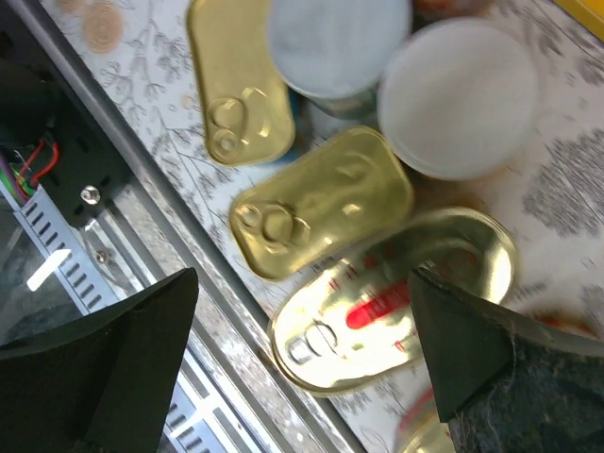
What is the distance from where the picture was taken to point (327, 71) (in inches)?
6.84

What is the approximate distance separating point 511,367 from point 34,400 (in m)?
0.089

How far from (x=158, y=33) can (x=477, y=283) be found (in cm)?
27.5

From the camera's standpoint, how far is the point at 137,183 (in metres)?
0.286

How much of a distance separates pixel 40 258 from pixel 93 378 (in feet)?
1.002

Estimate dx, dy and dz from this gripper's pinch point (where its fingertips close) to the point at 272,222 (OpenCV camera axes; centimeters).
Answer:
(-1.8, -2.3, 6.0)

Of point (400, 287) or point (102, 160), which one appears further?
point (102, 160)

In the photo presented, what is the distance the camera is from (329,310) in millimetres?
214

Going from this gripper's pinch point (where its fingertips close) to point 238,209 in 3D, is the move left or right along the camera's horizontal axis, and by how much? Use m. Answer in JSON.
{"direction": "left", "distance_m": 0.038}

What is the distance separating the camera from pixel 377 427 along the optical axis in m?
0.252

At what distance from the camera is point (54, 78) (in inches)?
11.36

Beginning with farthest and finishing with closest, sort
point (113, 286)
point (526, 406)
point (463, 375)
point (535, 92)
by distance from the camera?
1. point (113, 286)
2. point (535, 92)
3. point (463, 375)
4. point (526, 406)

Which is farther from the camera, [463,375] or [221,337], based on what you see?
[221,337]

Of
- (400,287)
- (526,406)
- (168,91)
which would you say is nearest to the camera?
(526,406)

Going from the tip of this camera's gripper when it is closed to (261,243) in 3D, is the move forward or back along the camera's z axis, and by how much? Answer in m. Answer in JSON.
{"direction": "forward", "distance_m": 0.063}

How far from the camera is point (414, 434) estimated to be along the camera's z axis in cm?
20.6

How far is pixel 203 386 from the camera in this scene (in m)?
0.287

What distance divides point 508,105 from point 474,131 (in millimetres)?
16

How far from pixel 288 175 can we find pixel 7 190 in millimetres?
280

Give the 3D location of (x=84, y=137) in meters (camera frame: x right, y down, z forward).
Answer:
(-0.171, -0.073, 0.284)

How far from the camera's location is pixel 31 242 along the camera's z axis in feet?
1.048

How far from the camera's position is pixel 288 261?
212 mm

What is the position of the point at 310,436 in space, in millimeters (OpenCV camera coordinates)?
(4, 150, 267)

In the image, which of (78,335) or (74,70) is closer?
(78,335)

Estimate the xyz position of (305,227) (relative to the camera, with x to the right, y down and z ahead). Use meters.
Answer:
(0.000, -0.002, 0.206)

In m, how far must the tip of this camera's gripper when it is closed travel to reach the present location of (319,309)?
0.072

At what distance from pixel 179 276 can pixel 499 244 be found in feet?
0.497
